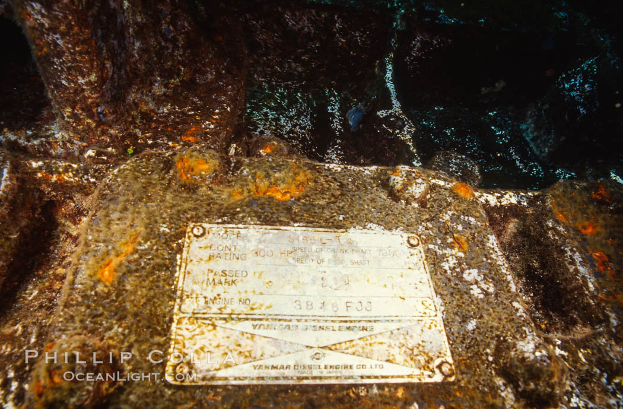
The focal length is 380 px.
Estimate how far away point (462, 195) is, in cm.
23.3
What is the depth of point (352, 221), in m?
0.209
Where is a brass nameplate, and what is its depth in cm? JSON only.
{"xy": [306, 308], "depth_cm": 17.9}
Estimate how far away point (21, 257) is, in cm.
20.3
